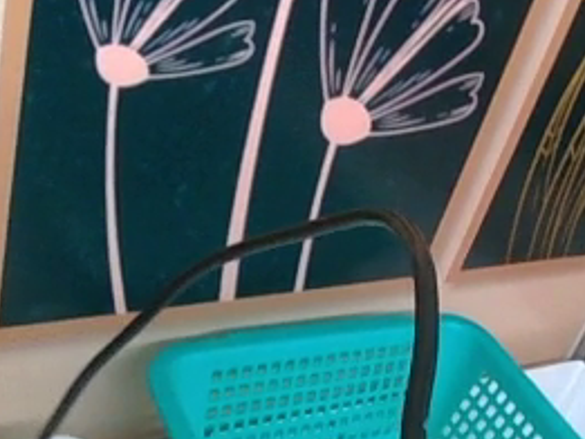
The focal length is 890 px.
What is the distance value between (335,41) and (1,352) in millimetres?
261

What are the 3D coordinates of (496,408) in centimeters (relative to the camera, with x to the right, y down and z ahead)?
(14.6, 13.5, 61.7)

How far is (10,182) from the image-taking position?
0.463 metres

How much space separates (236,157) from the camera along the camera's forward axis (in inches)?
20.52

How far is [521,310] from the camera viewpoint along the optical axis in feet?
2.534

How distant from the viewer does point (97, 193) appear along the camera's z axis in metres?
0.492

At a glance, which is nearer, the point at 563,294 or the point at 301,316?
the point at 301,316

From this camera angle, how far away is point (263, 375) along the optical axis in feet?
1.895

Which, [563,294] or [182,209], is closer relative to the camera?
[182,209]

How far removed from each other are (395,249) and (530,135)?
0.129 metres

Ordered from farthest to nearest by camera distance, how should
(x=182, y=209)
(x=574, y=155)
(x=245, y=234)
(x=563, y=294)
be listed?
(x=563, y=294)
(x=574, y=155)
(x=245, y=234)
(x=182, y=209)

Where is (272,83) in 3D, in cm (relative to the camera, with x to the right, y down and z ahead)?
(-1.0, -7.5, 50.3)

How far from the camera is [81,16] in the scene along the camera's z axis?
429 mm

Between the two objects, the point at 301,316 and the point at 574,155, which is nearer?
the point at 301,316

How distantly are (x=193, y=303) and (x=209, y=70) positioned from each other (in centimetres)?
16.5

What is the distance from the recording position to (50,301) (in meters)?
0.519

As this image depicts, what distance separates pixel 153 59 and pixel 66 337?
0.599 feet

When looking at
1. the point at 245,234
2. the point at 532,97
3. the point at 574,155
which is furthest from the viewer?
the point at 574,155

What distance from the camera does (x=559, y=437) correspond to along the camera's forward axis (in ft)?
1.873

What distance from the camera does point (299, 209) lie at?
0.570m

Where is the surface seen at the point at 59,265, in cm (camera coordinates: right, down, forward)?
(-12.8, 2.6, 50.8)

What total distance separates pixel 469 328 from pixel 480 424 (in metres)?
0.070
